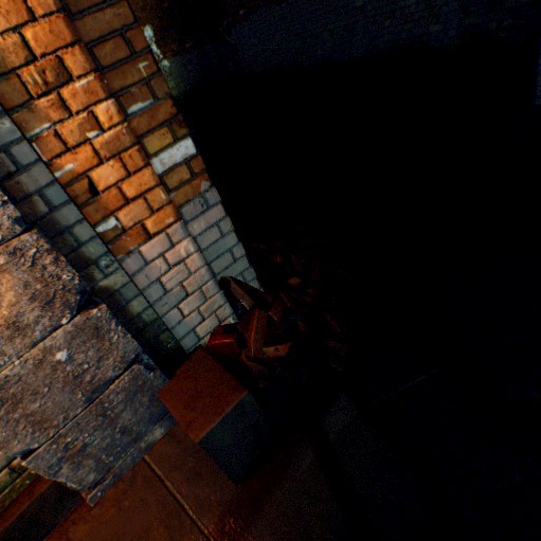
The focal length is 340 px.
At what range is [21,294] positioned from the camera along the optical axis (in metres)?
1.20

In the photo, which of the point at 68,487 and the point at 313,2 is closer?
the point at 68,487

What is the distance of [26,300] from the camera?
1.22 meters

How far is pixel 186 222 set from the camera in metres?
1.82

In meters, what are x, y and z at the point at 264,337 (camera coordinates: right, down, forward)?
(-0.05, 0.43, 2.12)

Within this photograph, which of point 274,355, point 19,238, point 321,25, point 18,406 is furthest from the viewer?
point 321,25

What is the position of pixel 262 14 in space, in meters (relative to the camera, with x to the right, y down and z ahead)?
(-0.27, -6.38, 8.90)

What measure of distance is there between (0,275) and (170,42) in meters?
16.2

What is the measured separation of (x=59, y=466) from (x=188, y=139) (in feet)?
5.46

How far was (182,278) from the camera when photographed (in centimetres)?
172

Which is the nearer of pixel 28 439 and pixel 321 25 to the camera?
pixel 28 439

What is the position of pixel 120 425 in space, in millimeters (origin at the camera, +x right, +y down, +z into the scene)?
(-755, 774, 1591)

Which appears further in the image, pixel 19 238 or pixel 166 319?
pixel 166 319

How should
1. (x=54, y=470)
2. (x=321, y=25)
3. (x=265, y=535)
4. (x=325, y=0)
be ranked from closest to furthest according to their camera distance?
(x=54, y=470) → (x=265, y=535) → (x=325, y=0) → (x=321, y=25)

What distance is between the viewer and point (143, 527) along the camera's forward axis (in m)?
1.55

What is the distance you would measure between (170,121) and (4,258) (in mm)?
950

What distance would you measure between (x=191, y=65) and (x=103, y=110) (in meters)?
15.9

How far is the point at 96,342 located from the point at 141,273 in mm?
370

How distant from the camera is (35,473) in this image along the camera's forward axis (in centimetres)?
153

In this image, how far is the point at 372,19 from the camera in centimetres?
583

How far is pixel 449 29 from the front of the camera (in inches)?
187

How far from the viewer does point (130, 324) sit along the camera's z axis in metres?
1.72

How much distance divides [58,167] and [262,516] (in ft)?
5.88
